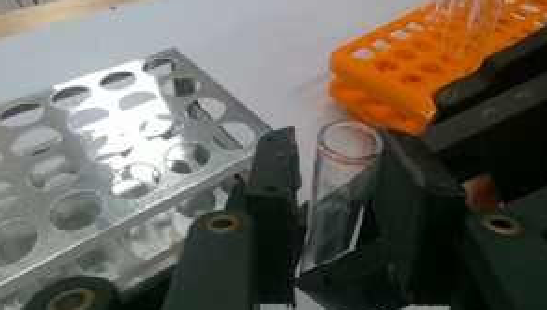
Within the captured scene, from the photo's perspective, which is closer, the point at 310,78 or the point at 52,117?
the point at 52,117

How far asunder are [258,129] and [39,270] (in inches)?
3.93

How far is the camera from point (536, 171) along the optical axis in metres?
0.120

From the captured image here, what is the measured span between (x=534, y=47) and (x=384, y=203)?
75 millimetres

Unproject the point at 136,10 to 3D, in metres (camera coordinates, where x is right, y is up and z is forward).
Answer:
(-0.142, 0.150, 0.425)

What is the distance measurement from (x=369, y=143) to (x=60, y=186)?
0.124m

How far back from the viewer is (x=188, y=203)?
0.179m

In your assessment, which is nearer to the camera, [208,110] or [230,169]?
[230,169]

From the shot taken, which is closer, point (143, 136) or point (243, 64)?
point (143, 136)

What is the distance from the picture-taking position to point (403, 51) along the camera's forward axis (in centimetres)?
28.8

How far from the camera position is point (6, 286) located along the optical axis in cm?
13.5

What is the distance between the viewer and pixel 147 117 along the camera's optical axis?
0.191 m

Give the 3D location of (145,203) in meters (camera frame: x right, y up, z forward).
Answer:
(-0.049, -0.018, 0.156)

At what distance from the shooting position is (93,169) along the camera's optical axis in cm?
16.7

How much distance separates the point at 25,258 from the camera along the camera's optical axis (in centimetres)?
13.9

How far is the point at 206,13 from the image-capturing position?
42.3cm

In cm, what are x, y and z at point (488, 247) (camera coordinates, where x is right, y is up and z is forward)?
(3.3, -1.4, 6.0)

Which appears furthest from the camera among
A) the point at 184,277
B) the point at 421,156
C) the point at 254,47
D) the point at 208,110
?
the point at 254,47

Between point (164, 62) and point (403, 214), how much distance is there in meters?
0.185

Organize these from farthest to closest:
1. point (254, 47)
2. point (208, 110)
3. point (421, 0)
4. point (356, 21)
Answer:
point (421, 0)
point (356, 21)
point (254, 47)
point (208, 110)

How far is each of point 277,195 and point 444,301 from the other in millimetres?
39

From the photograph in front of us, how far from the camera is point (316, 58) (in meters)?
0.367

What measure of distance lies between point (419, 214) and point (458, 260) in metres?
0.011
